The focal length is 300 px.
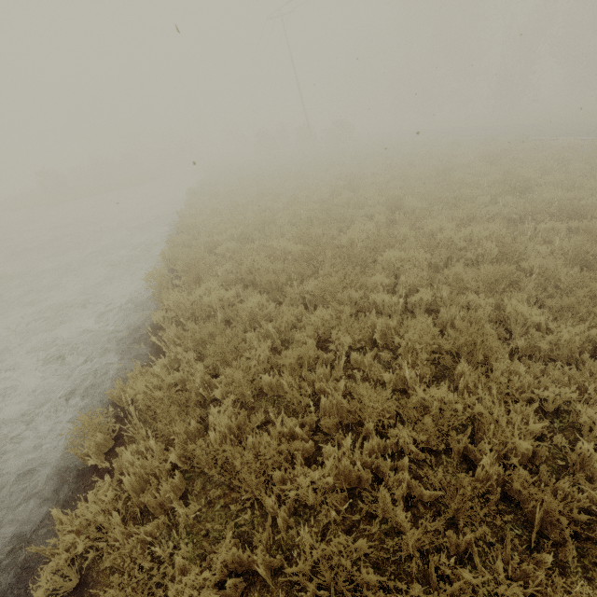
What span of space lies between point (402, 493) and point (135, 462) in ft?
8.40

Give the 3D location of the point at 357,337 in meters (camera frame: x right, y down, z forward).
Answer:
(0.85, 0.56, 4.29)

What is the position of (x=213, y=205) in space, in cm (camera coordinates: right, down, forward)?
(-379, -412, 1324)

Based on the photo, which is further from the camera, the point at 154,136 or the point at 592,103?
the point at 154,136

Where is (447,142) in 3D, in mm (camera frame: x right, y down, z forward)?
(9992, -10493, 20047)

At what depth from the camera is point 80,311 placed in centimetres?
750

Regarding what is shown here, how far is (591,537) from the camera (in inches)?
92.1

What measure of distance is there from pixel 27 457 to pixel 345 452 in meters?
4.15

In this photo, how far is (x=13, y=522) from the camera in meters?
3.19

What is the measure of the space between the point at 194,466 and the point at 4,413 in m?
3.72

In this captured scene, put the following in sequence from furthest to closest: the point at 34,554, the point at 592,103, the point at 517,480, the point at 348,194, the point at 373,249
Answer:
1. the point at 592,103
2. the point at 348,194
3. the point at 373,249
4. the point at 34,554
5. the point at 517,480

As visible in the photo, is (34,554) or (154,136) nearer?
(34,554)

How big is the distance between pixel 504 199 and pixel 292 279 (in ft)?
22.4

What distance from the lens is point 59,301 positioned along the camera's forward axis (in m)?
8.20

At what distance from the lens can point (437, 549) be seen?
241cm

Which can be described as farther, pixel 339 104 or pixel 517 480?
pixel 339 104

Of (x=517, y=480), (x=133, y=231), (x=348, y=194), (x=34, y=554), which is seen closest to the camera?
(x=517, y=480)

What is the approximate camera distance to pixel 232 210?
1264 centimetres

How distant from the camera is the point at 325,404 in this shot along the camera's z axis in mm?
3459
